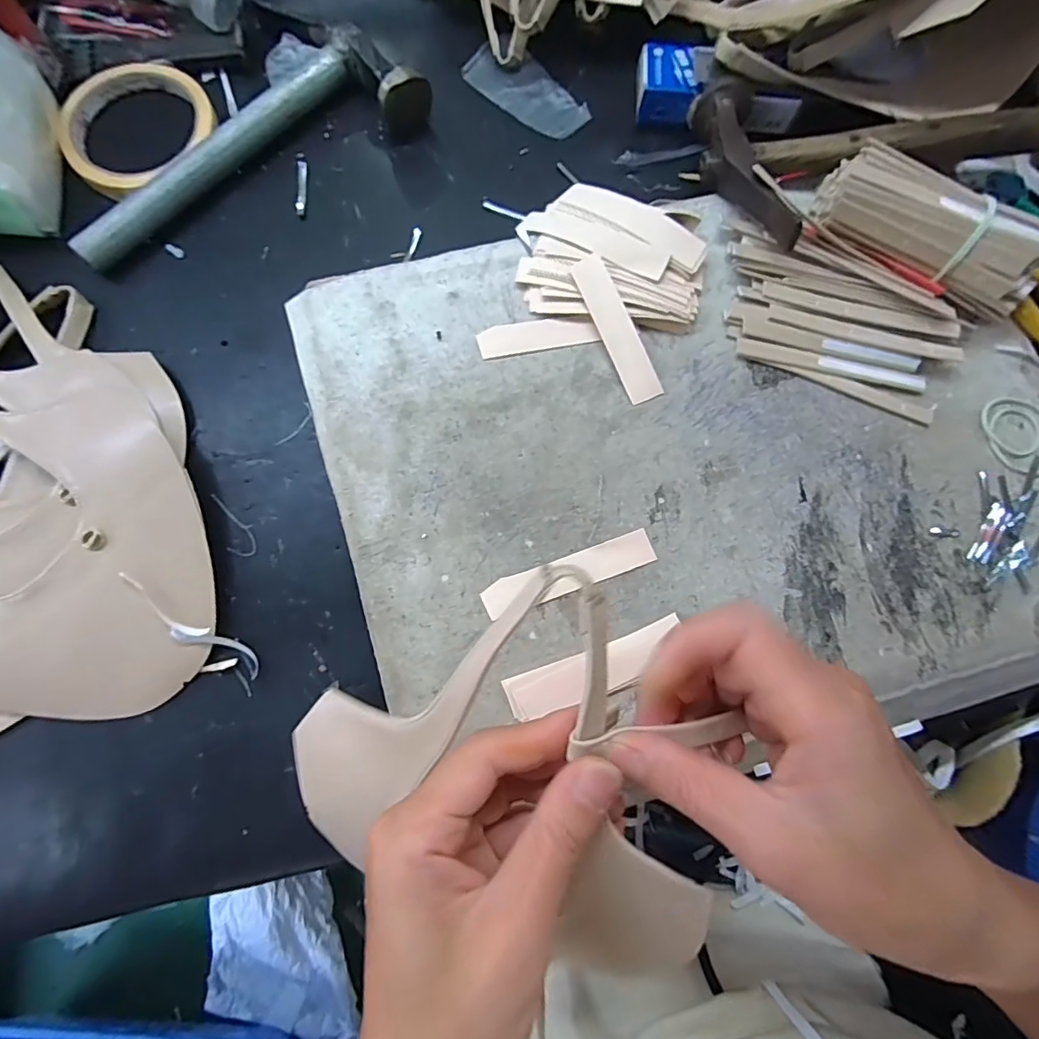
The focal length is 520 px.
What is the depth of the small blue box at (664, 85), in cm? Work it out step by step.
Endpoints: (668, 43), (668, 128)
Real span ≈ 5.6 cm
Span in pixels = 128 - 43 = 85 px
Distance = focal length · real span / span in pixels = 520 · 5.6 / 85 = 34.3 cm
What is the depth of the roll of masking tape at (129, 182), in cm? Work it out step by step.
Endpoints: (70, 168), (189, 75)
Real span ≈ 9.6 cm
Span in pixels = √((189 - 70)² + (168 - 75)²) = 151 px
Distance = focal length · real span / span in pixels = 520 · 9.6 / 151 = 33.1 cm
